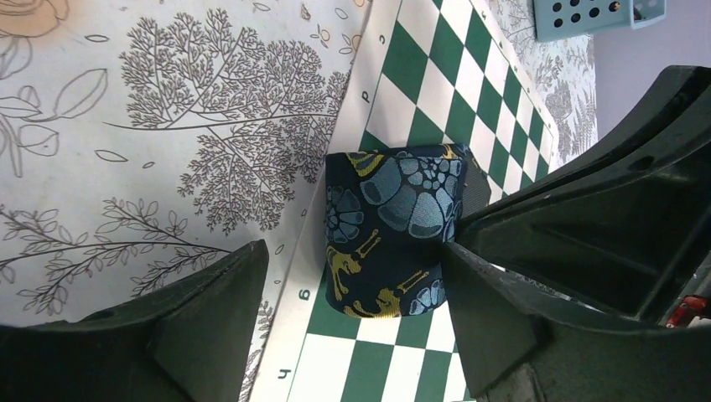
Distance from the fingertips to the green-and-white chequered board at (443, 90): 15.8 cm.
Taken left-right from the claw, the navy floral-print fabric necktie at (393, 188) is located 1.6 cm to the right.
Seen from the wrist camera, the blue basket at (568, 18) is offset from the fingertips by 21.1 cm to the right.
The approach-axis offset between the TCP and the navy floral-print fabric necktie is 1.3 cm.
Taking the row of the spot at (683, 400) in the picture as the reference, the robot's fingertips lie above it.
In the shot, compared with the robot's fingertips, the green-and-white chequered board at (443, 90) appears higher.
